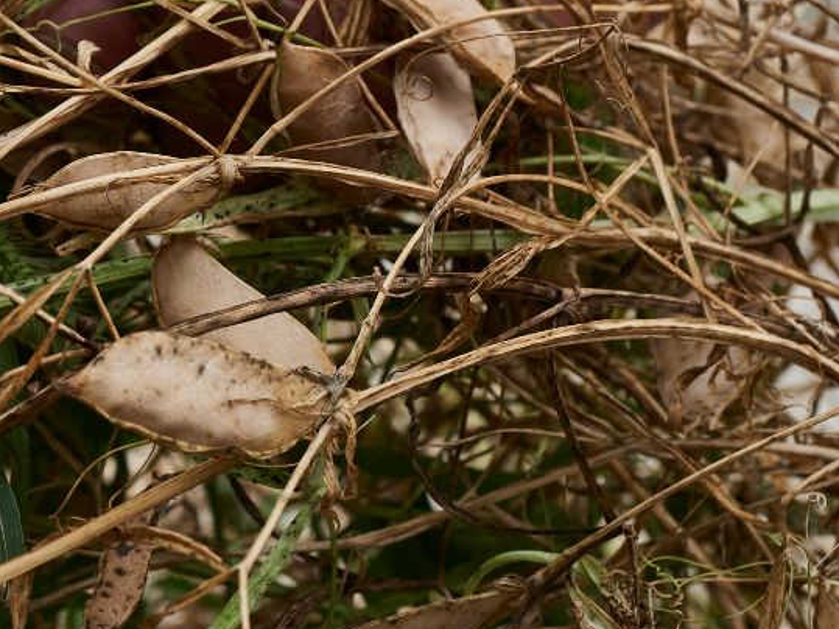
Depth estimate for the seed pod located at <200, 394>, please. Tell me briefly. Close to 0.341 meters.
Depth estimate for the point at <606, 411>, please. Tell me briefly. Close to 0.420 meters.
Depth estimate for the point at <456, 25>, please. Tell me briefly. Close to 0.387 meters.
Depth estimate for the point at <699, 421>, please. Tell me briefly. Close to 0.406 meters.
